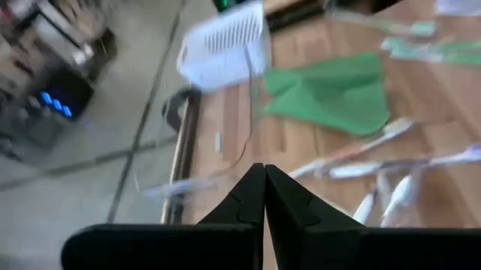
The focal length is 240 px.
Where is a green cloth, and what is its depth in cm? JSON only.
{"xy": [328, 93], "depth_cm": 38.4}
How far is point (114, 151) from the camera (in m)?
2.326
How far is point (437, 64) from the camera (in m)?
0.354
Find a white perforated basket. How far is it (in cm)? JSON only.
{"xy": [213, 64], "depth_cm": 48.4}
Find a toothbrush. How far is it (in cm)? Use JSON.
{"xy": [394, 128], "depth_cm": 31.8}
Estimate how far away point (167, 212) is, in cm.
40.2
